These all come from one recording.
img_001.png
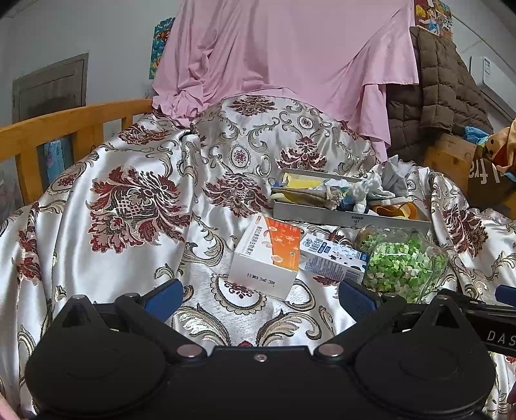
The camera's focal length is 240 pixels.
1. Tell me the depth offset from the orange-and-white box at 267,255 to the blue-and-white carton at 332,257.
67 millimetres
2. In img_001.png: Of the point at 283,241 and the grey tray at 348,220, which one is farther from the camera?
The grey tray at 348,220
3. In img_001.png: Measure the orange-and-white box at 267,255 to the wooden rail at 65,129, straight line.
506 millimetres
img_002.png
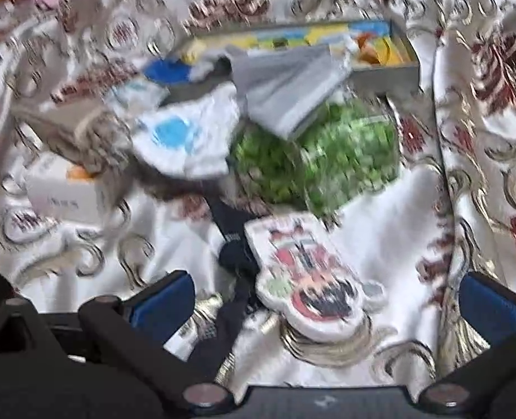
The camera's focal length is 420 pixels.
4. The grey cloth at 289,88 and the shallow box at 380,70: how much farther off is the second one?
118 millimetres
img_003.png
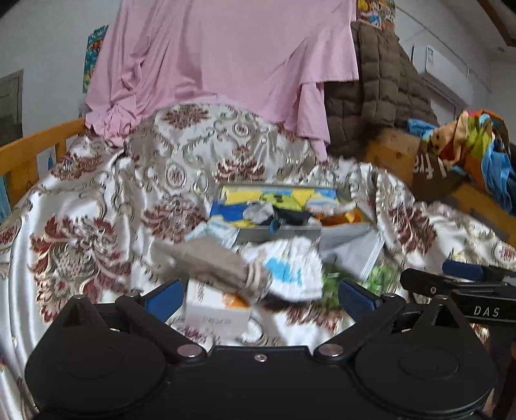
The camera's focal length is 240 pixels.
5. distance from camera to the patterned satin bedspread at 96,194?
347 millimetres
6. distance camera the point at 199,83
962 millimetres
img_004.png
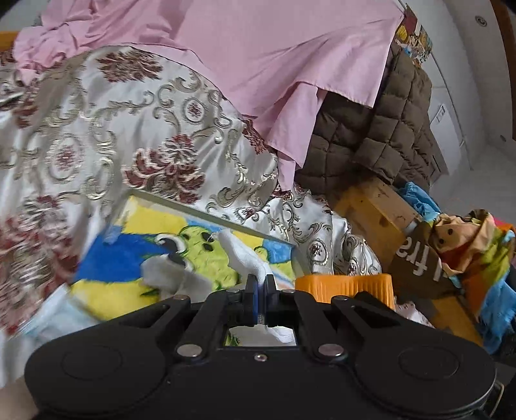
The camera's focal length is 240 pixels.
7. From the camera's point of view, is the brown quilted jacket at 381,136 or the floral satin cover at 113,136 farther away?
The brown quilted jacket
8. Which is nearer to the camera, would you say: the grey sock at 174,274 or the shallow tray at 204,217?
The grey sock
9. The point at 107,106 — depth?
338 millimetres
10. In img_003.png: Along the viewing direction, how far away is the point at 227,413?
38 millimetres
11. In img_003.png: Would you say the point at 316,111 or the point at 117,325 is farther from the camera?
The point at 316,111
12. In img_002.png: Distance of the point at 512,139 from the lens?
362 millimetres
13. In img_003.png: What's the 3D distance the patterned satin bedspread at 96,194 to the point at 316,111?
833 millimetres
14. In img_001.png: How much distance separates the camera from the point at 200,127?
743 millimetres
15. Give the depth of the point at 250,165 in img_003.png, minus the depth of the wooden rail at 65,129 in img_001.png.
371 millimetres
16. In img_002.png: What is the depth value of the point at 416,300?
250 millimetres
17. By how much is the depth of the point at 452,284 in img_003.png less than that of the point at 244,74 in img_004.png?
653 millimetres
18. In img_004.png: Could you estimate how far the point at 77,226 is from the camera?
259 millimetres
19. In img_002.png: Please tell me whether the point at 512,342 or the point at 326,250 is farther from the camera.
The point at 326,250
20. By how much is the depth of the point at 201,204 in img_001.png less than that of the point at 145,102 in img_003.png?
468 millimetres
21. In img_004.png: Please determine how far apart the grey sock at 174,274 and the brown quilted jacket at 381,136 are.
650 millimetres
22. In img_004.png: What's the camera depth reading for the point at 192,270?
353 millimetres
